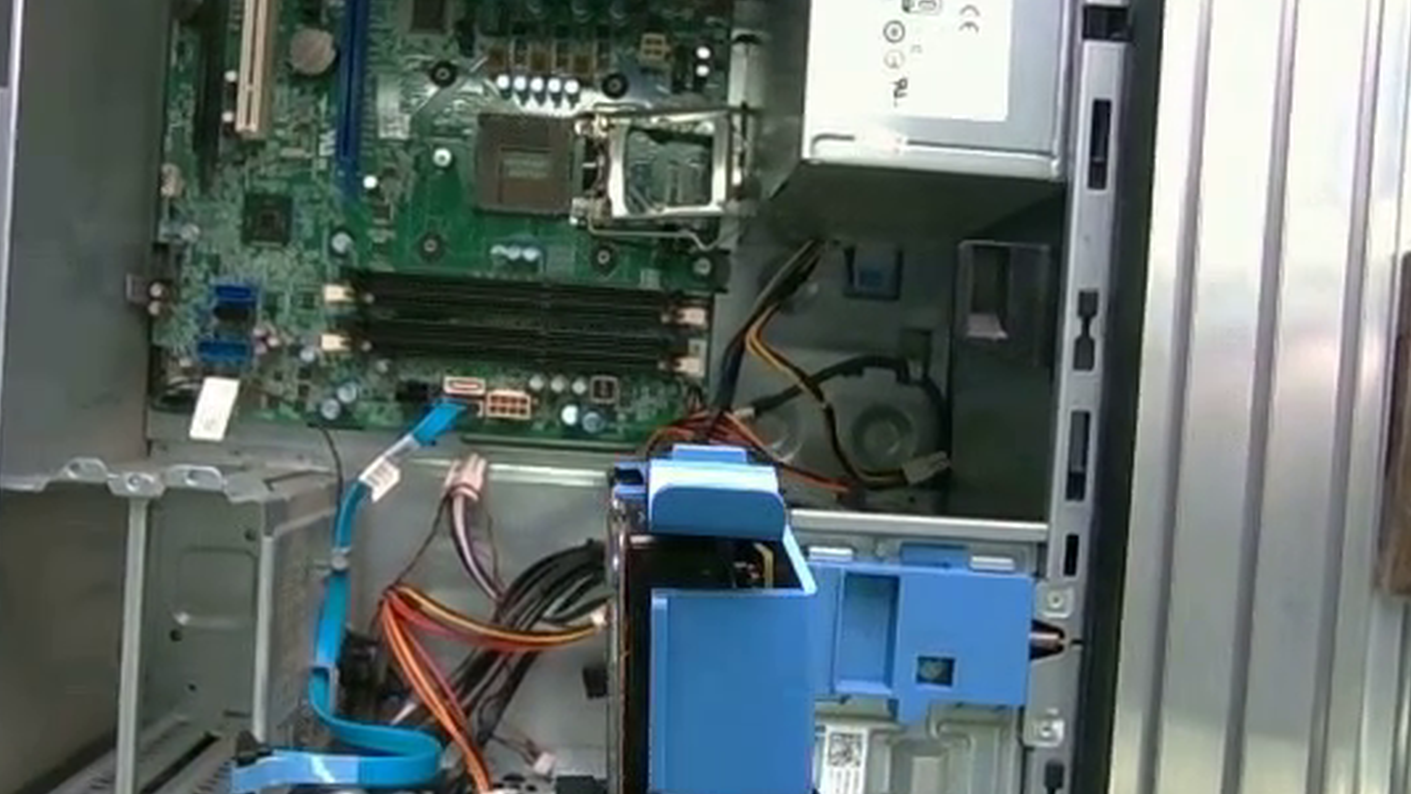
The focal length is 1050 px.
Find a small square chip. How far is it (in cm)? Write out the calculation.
Location: (523, 151)
Edge pixels: (476, 164), (573, 164)
Size in pixels = 573 - 476 = 97 px
Physical size ≈ 4.2 cm
Depth = focal length * physical size / size in pixels = 1050 * 4.2 / 97 = 45.5 cm
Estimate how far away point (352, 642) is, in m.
0.432
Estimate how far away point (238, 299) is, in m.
0.439
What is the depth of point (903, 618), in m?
0.300
